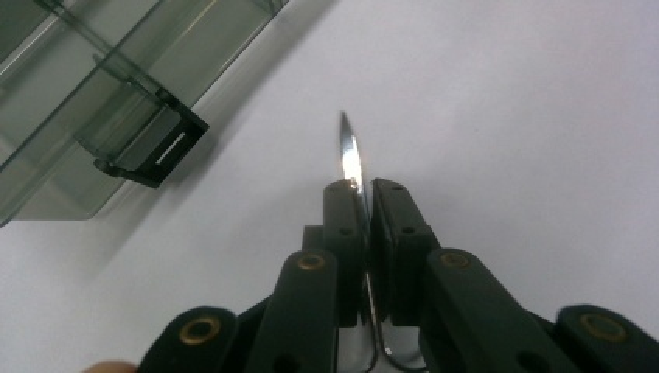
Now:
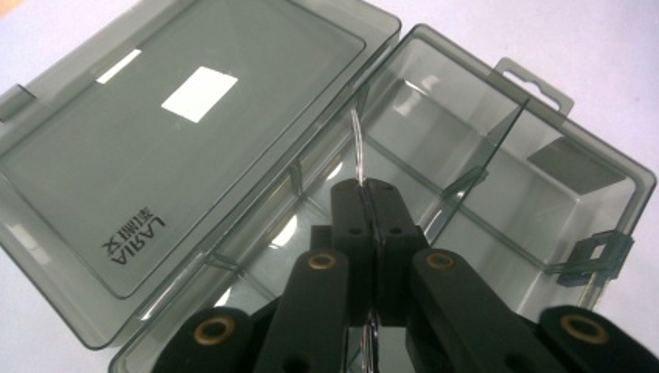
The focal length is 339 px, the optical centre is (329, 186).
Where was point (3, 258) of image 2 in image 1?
out of view
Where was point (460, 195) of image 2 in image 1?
out of view
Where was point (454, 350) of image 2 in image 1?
on the gripper
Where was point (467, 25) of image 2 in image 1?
out of view
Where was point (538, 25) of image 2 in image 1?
out of view
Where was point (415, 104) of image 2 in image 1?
out of view
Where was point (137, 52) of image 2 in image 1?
out of view
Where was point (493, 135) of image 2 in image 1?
out of view
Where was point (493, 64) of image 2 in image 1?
out of view
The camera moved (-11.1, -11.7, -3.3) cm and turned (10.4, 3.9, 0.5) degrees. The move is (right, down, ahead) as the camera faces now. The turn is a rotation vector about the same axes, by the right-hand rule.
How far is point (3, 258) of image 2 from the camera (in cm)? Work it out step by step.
Same point in image 1: out of view, so can't triangulate
Depth ≈ 15.9 cm
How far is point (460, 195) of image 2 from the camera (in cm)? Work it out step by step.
Same point in image 1: out of view, so can't triangulate
Depth ≈ 18.2 cm
